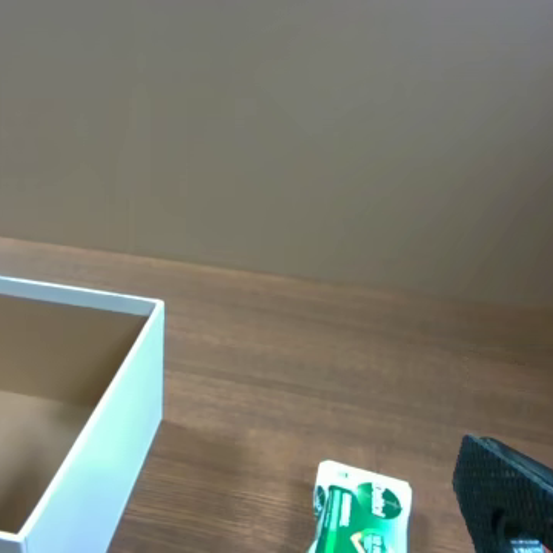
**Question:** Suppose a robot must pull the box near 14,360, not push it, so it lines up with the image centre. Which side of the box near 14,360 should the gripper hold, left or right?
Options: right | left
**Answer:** right

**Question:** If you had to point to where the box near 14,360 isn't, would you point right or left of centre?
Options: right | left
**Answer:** right

